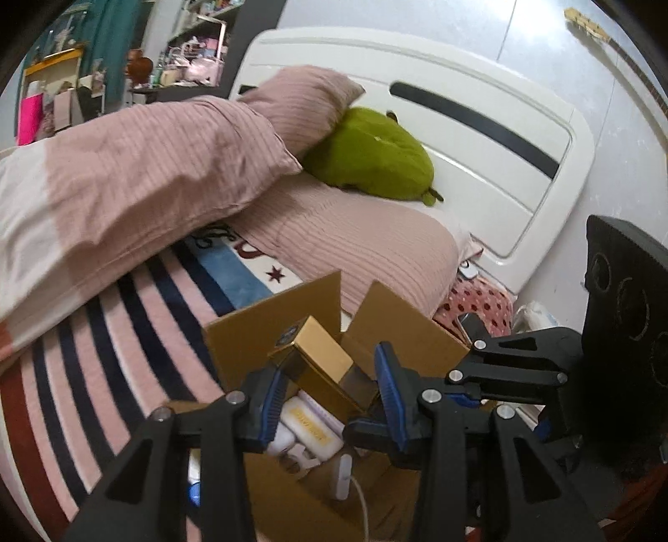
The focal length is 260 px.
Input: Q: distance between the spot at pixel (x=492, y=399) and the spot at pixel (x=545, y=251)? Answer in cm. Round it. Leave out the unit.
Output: 64
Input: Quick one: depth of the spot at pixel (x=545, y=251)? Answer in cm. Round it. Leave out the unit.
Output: 50
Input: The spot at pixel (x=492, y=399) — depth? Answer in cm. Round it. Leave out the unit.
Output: 10
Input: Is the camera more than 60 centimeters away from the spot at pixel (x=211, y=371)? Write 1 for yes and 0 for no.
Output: 0
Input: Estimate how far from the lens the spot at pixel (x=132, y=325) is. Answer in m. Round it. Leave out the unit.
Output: 0.29
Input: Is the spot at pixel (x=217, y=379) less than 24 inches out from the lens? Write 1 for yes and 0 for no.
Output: 1
